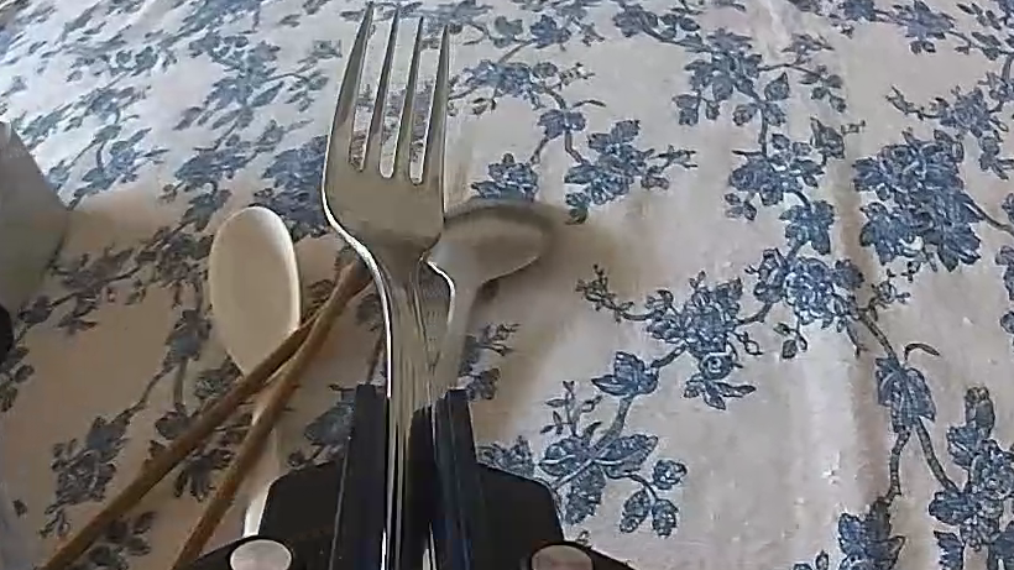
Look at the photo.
Scanning the image column by column from right to left, which do you reach first, the white spoon at pixel 251,259 or the metal spoon at pixel 491,242? Answer: the metal spoon
If the goal is to get the white spoon at pixel 251,259 nearer the photo's vertical midline, should I tap its right or left side? Answer: left
